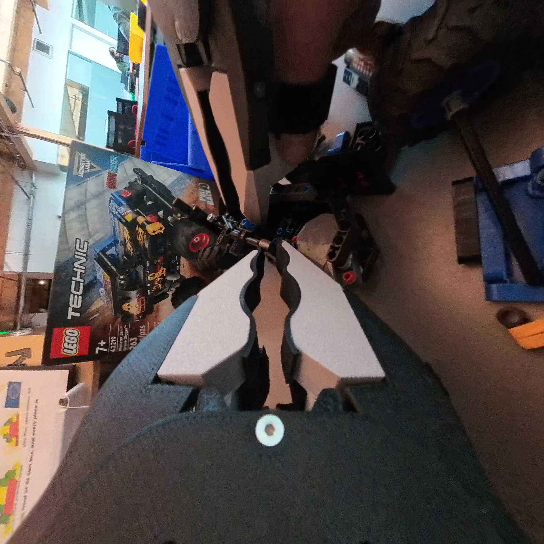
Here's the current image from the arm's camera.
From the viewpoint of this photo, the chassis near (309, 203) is 0.146 metres away.
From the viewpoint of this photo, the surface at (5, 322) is 4.899 metres away.
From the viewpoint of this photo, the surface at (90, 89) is 4.760 metres away.
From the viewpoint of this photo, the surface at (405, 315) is 0.129 metres away.
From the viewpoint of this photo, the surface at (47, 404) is 0.276 metres away.
